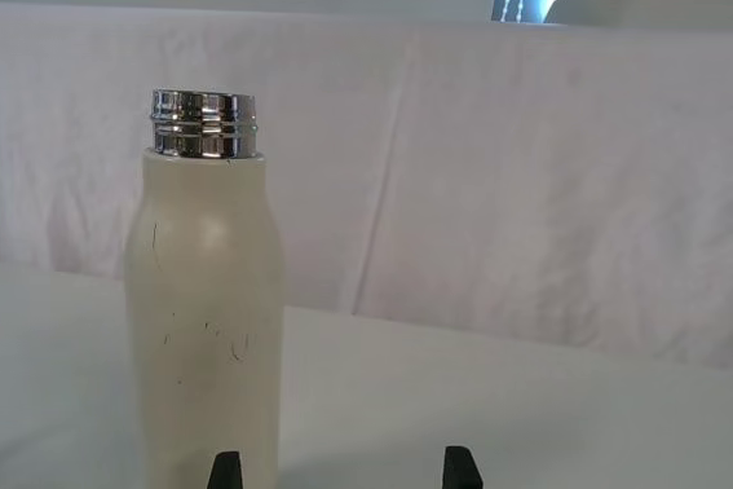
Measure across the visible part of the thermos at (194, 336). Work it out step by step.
Physical size ≈ 6.1 cm
Opposite edges: (132, 336), (282, 336)
Apparent size = 282 − 132 = 150 px
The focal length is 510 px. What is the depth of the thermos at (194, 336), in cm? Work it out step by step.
Distance = focal length × physical size / apparent size = 510 × 6.1 / 150 = 20.7 cm
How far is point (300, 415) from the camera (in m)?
0.387
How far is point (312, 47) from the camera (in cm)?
53.3
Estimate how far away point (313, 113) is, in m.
0.554
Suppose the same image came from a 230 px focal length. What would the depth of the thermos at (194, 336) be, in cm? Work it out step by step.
Distance = focal length × physical size / apparent size = 230 × 6.1 / 150 = 9.4 cm
